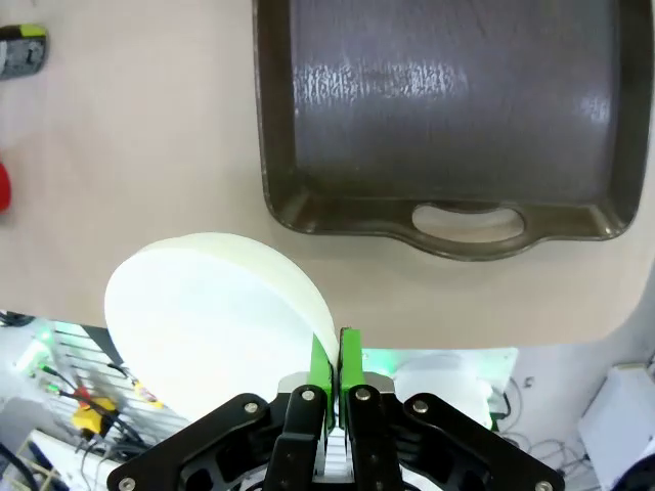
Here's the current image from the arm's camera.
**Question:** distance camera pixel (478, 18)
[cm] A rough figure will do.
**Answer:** 20 centimetres

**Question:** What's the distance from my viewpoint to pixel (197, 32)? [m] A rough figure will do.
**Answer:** 0.22 metres

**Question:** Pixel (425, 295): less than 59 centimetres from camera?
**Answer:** yes

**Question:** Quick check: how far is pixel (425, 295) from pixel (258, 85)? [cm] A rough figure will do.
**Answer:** 21 centimetres

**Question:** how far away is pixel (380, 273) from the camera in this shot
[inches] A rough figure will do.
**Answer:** 12 inches

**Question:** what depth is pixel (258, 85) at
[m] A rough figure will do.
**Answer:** 0.21 metres

